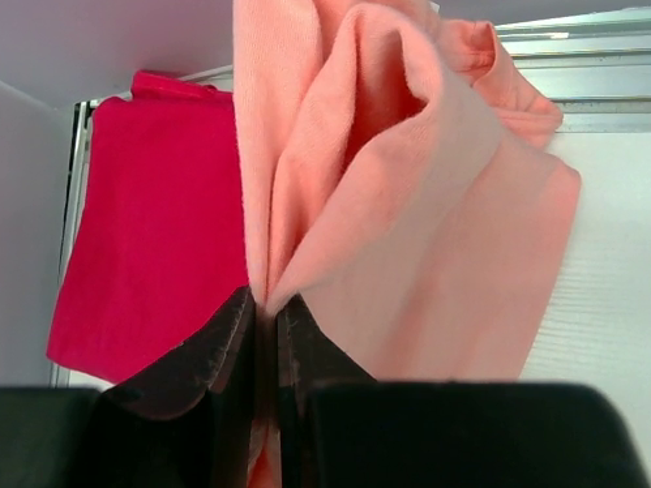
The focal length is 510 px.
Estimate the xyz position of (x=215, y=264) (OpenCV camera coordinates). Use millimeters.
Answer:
(-74, 14, 339)

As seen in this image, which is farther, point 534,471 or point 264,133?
point 264,133

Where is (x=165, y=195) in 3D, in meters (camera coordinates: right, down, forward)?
(-0.112, -0.034, 0.348)

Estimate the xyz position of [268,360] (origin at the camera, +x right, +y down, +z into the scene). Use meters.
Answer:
(-0.014, 0.028, 0.123)

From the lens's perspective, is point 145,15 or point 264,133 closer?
point 264,133

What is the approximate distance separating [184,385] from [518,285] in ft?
0.833

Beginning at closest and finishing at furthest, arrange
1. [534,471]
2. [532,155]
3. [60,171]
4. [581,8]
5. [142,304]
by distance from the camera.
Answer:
[534,471] → [532,155] → [581,8] → [142,304] → [60,171]

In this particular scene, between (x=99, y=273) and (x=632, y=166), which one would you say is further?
(x=99, y=273)

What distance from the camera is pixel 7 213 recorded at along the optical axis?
1.309 ft

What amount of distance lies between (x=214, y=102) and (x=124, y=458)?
334mm

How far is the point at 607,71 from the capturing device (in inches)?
12.03

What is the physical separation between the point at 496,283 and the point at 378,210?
0.166 metres

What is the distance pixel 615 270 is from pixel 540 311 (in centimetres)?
4.6

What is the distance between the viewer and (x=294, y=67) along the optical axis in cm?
14.7

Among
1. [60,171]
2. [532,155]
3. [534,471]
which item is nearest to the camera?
[534,471]

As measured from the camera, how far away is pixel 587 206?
0.302 metres

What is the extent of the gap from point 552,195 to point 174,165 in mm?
240

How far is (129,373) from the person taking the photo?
0.343 metres

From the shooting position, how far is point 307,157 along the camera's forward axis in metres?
0.146

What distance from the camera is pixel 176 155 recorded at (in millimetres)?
346

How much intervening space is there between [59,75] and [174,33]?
11.7 centimetres

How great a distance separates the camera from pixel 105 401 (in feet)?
0.128

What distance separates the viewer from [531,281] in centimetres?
29.8
